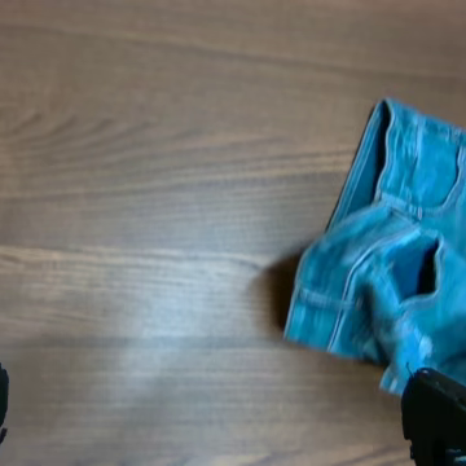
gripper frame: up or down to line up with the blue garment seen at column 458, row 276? down
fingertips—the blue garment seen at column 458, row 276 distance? 30.8 cm
